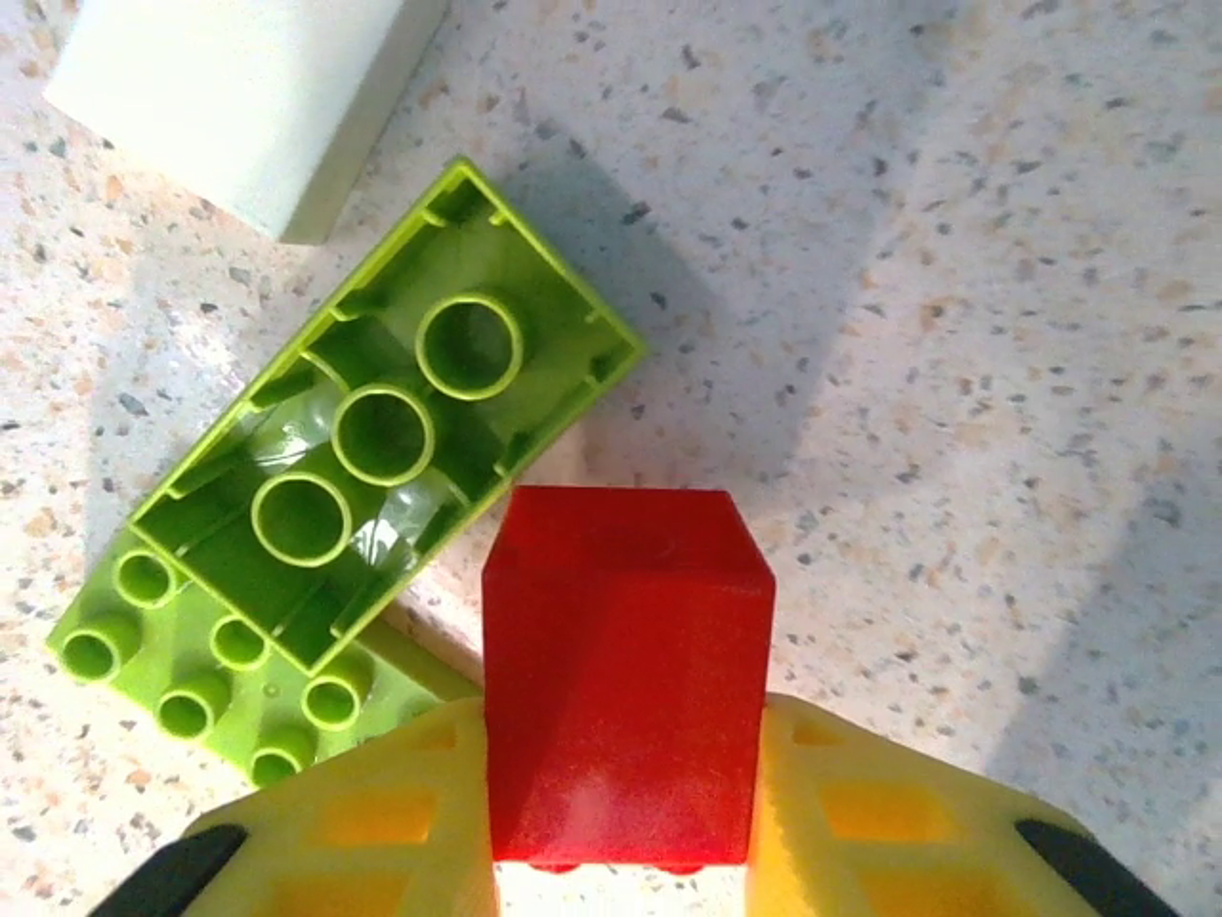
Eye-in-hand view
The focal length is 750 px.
### how far away is the red lego brick at (625,597) from the camera in this shot
Answer in centimeters.
8.2 centimeters.

### Does the red lego brick at (625,597) surpass 2 centimeters in width? True or false?
True.

### Next: overall length of the red lego brick at (625,597). Answer in centimeters.
4.7 centimeters.

